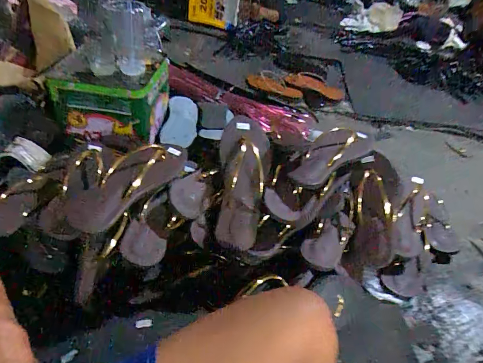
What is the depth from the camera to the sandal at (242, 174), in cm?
65.4
